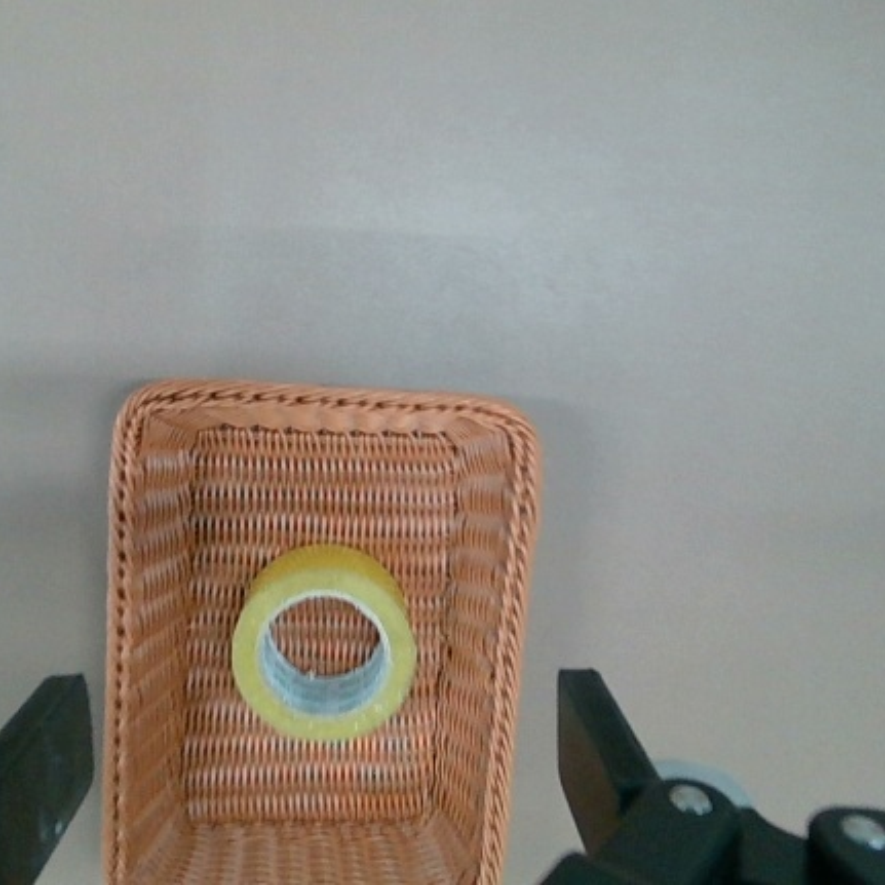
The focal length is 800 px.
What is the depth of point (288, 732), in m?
0.486
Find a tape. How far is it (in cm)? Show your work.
Pixel: (304, 705)
Endpoints: (324, 545), (324, 740)
Apparent size = 740 - 545 = 195 px
Actual size ≈ 11.9 cm
Distance from the camera = focal length · actual size / apparent size = 800 · 11.9 / 195 = 48.8 cm
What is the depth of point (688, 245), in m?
0.501
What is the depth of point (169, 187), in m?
0.484
